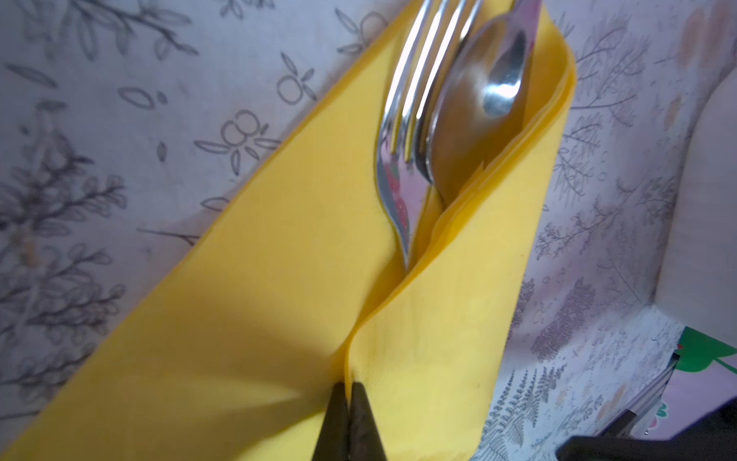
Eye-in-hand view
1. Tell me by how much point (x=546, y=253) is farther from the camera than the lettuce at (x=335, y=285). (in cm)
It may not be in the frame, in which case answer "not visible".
not visible
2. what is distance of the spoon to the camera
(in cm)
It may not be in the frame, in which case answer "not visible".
around 8.6 centimeters
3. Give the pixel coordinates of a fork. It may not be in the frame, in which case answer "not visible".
(x=419, y=85)
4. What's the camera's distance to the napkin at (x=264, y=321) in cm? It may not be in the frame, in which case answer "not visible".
around 7.3 centimeters
